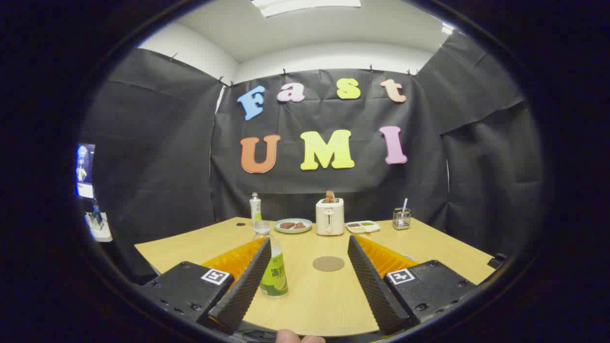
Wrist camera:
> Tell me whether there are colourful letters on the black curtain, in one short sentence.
Yes, there are colourful letters on the black curtain.
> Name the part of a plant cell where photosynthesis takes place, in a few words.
The chloroplast
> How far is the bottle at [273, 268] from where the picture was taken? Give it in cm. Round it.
22 centimetres
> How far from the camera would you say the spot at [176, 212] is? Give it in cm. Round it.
74 centimetres
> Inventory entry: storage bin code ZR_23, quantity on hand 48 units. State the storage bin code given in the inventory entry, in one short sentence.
The storage bin code is ZR_23.
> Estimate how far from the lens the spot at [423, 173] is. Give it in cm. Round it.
84 centimetres
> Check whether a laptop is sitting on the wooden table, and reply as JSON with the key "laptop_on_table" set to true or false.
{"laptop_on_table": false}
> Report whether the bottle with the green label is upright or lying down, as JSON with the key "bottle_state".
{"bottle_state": "upright"}
